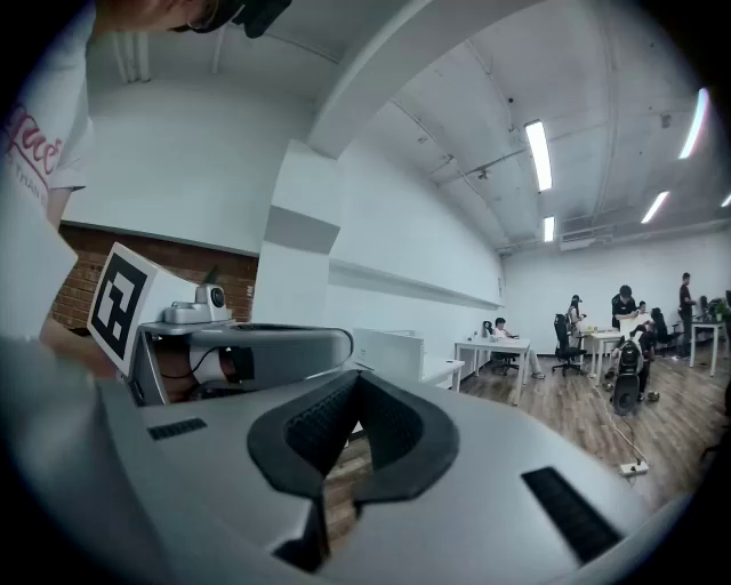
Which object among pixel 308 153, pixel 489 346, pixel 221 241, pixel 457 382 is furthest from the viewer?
pixel 489 346

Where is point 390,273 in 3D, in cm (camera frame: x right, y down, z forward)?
(21.6, -13.1, 147.0)

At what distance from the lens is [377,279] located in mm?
1567

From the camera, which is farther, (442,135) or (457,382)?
(442,135)

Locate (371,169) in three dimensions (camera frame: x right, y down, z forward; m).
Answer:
(0.066, -1.151, 1.474)

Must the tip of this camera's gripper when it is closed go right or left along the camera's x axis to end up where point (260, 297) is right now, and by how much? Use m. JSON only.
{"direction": "left", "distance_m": 0.536}

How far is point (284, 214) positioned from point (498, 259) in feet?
17.663

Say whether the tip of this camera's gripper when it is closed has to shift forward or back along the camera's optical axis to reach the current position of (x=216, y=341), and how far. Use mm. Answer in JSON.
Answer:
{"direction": "back", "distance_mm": 31}

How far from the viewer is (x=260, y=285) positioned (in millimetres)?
830

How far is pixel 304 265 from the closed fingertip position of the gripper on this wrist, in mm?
964

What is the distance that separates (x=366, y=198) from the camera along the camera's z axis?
138.0cm

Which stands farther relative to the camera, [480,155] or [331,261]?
[480,155]

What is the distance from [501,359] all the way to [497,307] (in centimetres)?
160.3

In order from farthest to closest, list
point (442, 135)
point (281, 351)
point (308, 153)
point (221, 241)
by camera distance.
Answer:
point (442, 135) > point (308, 153) > point (221, 241) > point (281, 351)

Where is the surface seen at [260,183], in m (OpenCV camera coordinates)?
(-0.659, -0.670, 0.899)

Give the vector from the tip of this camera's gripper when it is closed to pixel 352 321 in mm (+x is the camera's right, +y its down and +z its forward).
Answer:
(-93, 209, 1250)

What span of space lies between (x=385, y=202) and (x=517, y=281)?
4.853m

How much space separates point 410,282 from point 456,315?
4.032 feet

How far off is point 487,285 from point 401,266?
2750 millimetres

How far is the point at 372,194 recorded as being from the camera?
4.706 feet

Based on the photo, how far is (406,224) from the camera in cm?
166.6

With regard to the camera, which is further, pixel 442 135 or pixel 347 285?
pixel 442 135

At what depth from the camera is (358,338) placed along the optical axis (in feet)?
3.919

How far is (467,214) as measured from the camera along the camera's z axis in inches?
114.76

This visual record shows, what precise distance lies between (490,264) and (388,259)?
135.28 inches

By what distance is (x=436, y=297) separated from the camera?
7.053 ft

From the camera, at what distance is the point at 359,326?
4.570ft
